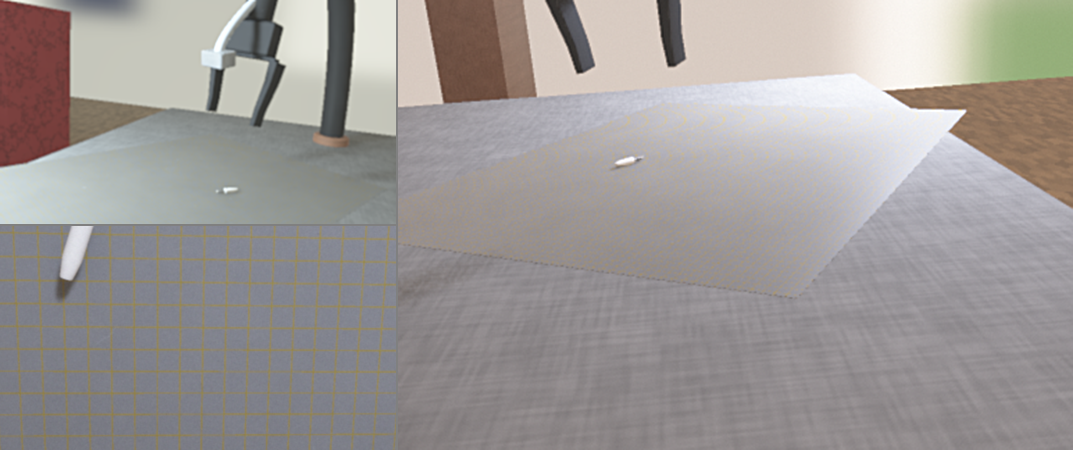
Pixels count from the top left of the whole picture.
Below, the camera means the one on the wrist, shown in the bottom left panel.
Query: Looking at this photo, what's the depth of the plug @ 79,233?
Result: About 18.4 cm.
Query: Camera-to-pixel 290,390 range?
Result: Somewhere near 20.6 cm.
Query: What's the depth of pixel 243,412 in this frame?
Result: Its depth is about 20.7 cm.
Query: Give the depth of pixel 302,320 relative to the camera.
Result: The camera is 20.0 cm from pixel 302,320.
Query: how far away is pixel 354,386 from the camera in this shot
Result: Roughly 20.6 cm.
